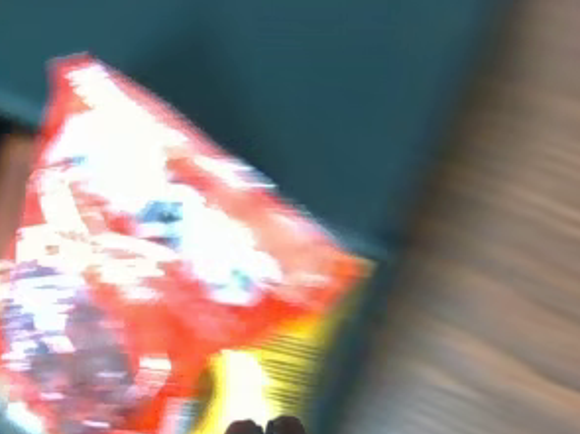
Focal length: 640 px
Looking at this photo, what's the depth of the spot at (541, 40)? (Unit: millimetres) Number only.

261

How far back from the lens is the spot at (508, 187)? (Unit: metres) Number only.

0.266

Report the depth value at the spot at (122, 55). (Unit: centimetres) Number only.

24.0

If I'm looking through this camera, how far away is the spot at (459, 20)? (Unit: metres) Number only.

0.225

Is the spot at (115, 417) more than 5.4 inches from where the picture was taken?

yes

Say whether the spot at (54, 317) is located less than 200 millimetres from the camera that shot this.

no

